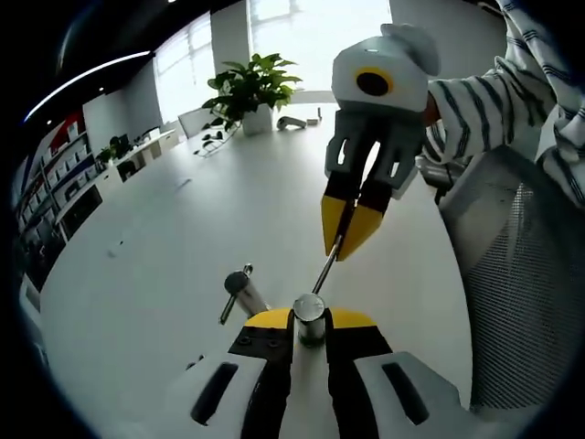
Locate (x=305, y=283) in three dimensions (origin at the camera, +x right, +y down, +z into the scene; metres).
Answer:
(0.000, 0.063, 0.196)

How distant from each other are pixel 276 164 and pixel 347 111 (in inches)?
12.41

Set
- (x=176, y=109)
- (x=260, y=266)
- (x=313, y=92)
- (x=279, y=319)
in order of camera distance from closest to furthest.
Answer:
(x=279, y=319)
(x=260, y=266)
(x=313, y=92)
(x=176, y=109)

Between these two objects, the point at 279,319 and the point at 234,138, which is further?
the point at 234,138

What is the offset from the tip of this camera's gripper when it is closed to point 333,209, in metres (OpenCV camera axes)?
(0.018, -0.069, 0.033)

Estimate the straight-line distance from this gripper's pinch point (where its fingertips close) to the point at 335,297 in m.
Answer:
0.072

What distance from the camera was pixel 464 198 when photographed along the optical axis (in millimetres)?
225

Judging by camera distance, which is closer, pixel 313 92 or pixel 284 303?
pixel 284 303

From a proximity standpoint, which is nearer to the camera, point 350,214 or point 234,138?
point 350,214

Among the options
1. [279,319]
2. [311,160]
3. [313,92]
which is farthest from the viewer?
[313,92]

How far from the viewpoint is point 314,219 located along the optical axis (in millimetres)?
274

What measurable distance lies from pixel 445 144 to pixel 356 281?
0.184 metres

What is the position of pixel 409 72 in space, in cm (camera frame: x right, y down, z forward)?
(6.8, -10.0, 8.5)

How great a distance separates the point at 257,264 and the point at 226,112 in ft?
2.160

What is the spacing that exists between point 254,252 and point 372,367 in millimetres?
204

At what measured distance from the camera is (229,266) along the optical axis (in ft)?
0.722

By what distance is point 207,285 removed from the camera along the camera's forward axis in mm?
199

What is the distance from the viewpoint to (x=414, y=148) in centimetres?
12.7

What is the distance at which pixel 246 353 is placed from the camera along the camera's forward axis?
61 mm

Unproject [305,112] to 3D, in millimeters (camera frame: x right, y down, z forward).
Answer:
(1, -726, 1107)

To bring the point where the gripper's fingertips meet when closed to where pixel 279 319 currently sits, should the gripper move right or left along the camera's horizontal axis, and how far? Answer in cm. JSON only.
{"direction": "left", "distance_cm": 1.8}

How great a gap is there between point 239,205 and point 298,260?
163 millimetres

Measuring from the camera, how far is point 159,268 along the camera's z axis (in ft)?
0.722

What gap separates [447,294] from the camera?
0.160 metres

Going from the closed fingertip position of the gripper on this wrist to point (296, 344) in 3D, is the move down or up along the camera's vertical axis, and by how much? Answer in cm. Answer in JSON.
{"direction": "down", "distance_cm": 4.7}

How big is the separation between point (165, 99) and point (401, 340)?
4324mm

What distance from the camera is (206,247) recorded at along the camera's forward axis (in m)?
0.248
